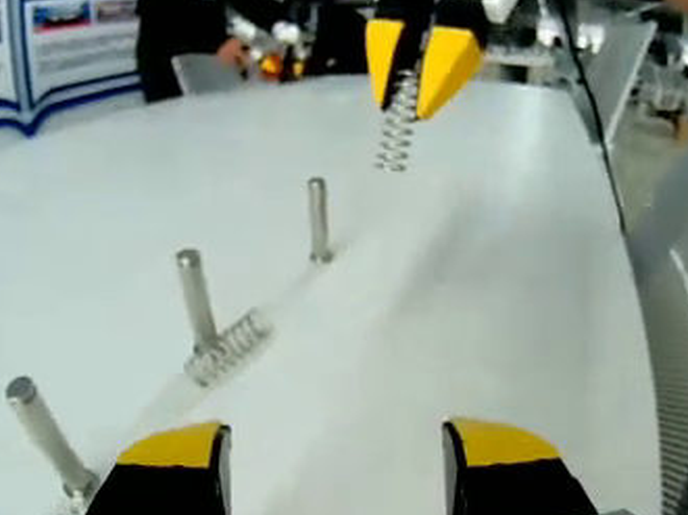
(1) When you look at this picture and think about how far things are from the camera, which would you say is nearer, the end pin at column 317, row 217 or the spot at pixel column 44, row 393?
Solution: It's the spot at pixel column 44, row 393.
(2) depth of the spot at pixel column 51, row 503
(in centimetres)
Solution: That's 13 cm.
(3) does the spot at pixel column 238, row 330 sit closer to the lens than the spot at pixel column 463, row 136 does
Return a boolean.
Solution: True
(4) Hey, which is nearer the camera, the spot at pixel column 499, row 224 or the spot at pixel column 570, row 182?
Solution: The spot at pixel column 499, row 224 is nearer.
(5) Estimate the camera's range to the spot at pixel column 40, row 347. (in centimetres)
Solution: It's roughly 21 cm from the lens.
